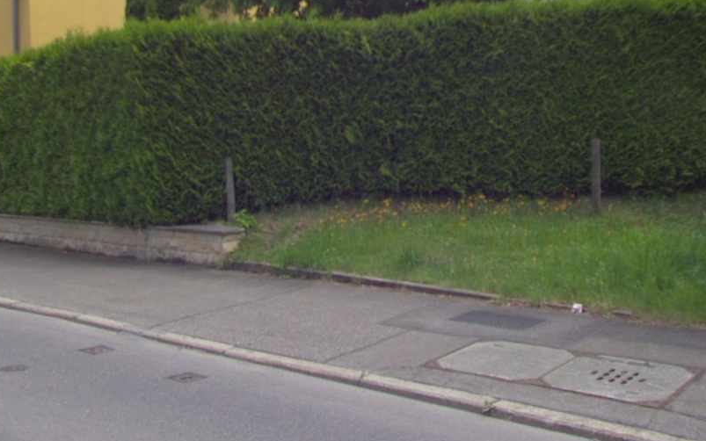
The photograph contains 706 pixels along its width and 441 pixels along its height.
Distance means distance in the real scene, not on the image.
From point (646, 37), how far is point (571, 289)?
4.26 meters

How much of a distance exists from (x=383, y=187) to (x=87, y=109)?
413 cm

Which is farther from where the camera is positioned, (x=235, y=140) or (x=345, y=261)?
(x=235, y=140)

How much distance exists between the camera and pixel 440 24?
1055 centimetres

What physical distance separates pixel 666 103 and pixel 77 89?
24.8 feet

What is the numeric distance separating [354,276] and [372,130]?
2328 mm

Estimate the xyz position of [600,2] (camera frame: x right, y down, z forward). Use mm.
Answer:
(2926, -2521, 10432)

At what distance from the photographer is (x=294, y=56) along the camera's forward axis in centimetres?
1059

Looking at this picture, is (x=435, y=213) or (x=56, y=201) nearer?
(x=435, y=213)

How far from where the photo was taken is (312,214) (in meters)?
10.9

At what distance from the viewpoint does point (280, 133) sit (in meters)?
10.7

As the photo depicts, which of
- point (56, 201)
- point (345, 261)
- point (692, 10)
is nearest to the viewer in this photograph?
point (345, 261)

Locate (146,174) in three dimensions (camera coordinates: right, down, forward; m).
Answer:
(-2.58, -0.56, 10.82)

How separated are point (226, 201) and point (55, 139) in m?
3.14

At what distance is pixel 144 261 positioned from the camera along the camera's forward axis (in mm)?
11295

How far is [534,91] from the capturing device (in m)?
10.6

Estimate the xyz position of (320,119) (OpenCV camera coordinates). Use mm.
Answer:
(-405, -1200, 10710)

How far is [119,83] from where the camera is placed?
36.1ft

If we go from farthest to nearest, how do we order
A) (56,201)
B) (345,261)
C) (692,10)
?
(56,201), (692,10), (345,261)

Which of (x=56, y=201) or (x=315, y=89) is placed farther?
(x=56, y=201)

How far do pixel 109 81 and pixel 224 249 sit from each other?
2.80 meters

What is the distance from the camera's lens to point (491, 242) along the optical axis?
380 inches

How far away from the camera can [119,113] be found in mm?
11084
